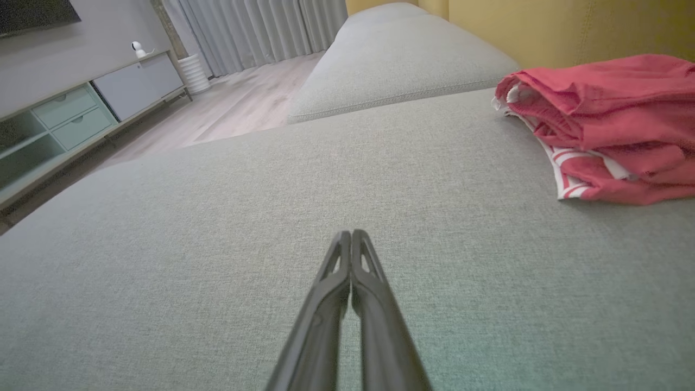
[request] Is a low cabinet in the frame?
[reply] yep
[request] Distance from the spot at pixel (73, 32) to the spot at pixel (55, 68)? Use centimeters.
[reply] ~37.6 centimeters
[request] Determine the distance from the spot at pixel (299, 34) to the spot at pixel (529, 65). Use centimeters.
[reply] ~339.2 centimeters
